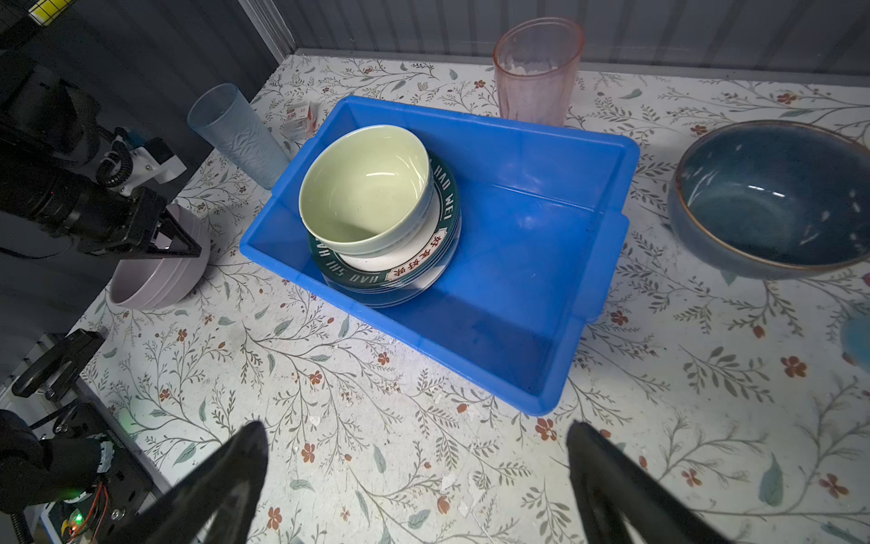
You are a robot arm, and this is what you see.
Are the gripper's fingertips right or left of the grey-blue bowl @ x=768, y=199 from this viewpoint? left
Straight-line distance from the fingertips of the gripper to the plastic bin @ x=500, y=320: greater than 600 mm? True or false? false
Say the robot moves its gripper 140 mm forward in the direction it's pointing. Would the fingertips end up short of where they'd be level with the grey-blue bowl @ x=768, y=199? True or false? true
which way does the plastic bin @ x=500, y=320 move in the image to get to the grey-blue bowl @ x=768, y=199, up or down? up
